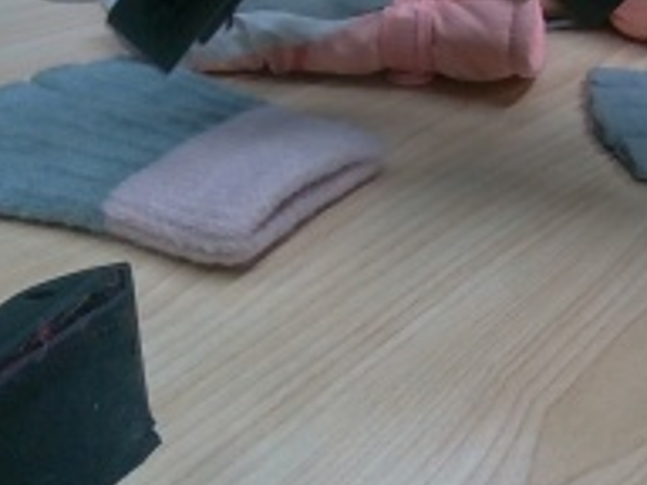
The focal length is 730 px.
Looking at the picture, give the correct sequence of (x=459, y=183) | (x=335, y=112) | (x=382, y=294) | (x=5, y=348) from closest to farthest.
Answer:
(x=5, y=348) → (x=382, y=294) → (x=459, y=183) → (x=335, y=112)

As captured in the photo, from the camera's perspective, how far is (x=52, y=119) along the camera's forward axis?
28.8 centimetres

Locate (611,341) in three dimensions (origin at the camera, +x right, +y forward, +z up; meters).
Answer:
(0.076, 0.184, -0.026)

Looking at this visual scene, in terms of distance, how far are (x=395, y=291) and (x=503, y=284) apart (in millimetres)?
31

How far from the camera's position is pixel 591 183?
25.1 cm

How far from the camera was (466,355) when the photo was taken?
0.601ft

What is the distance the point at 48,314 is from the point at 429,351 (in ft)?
0.392

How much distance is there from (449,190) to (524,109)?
76 mm

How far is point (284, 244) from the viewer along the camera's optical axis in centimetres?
23.0

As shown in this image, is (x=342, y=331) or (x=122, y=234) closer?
(x=342, y=331)

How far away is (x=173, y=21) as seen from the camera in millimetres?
231

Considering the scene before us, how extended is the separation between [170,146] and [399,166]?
0.080 metres

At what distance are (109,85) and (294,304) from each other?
0.496 feet

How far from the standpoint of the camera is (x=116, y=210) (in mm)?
231

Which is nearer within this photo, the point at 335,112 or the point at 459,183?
the point at 459,183

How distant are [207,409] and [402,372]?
0.047 meters

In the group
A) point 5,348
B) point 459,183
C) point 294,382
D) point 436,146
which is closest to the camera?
point 5,348

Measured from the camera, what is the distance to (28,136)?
0.278 m

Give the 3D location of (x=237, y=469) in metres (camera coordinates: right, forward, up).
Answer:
(-0.018, 0.160, -0.049)

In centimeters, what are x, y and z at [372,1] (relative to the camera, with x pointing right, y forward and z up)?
(2.2, 31.9, 10.4)

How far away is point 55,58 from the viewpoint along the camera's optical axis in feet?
1.202

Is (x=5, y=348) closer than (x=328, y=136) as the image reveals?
Yes

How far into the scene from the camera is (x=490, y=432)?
162 millimetres
